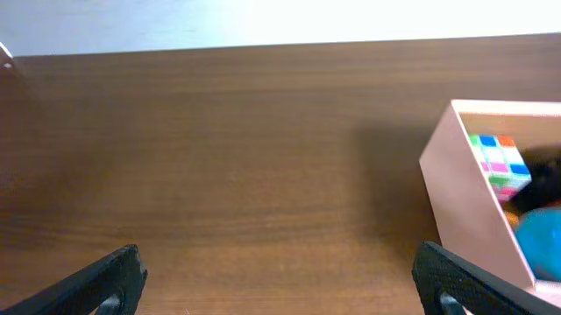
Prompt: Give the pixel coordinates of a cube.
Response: x=500, y=164

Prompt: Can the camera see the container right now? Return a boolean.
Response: True

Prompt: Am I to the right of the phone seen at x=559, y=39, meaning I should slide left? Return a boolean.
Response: Not in this picture

